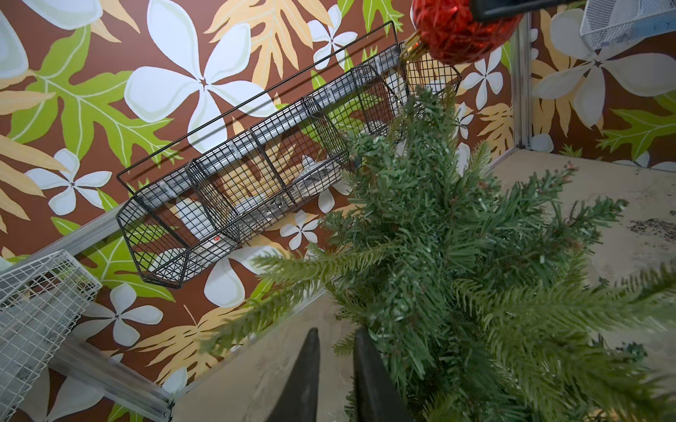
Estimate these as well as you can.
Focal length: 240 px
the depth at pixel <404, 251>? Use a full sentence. The estimated depth of pixel <404, 251> from the camera is 14.5 centimetres.
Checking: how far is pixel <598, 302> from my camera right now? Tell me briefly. The camera is separated from pixel <598, 302> by 11.8 centimetres.
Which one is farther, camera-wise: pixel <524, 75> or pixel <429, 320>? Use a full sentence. Between pixel <524, 75> and pixel <429, 320>, the greater distance from the camera belongs to pixel <524, 75>.
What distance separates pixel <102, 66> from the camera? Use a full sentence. The distance from the camera to pixel <102, 66> comes out to 34.9 centimetres.
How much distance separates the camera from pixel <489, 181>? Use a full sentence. Relative to the camera, pixel <489, 181> sits at a depth of 13.9 centimetres.
